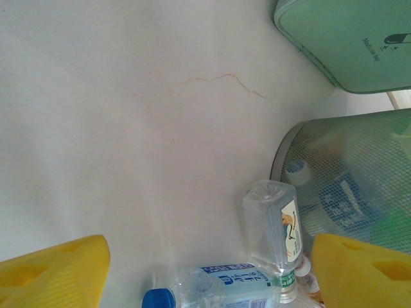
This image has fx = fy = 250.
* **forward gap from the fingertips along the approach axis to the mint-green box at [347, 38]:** 29.2 centimetres
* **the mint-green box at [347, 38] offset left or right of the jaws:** right 18.1 centimetres
